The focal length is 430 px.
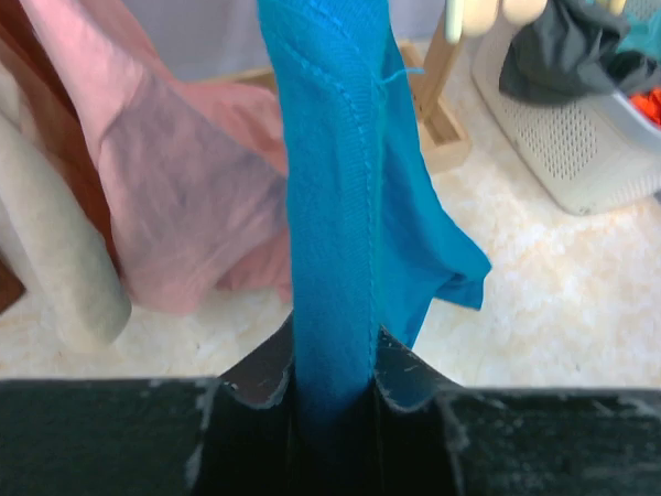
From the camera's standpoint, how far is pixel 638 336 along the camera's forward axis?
583mm

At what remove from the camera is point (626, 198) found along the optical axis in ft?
2.068

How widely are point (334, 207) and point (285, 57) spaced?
1.03 inches

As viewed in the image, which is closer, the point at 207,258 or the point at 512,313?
the point at 207,258

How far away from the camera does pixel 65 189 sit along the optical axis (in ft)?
0.786

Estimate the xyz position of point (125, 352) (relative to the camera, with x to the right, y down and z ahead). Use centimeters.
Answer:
(-25.1, 12.7, 52.3)

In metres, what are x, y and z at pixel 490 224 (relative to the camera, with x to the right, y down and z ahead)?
(0.240, -0.035, 0.642)

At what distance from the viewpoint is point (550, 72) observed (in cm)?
53.5

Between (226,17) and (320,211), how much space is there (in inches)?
28.41

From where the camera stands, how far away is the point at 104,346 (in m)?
0.318

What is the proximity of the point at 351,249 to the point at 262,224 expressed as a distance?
0.926 feet

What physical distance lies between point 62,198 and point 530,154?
64.8 centimetres

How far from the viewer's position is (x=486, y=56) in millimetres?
713

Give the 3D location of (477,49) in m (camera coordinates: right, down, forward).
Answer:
(0.277, -0.375, 0.807)

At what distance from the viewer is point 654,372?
1.849ft

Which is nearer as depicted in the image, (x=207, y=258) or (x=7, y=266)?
(x=207, y=258)

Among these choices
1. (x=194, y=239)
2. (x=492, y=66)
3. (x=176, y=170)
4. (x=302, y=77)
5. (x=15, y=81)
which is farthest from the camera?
(x=492, y=66)

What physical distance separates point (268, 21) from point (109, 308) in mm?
284

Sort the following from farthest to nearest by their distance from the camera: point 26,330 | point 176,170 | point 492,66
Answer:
point 492,66 > point 26,330 > point 176,170

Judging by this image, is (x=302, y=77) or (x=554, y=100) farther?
(x=554, y=100)

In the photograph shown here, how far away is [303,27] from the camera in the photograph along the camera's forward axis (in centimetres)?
7.0

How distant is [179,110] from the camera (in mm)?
230

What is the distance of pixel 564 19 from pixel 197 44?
54.0 centimetres
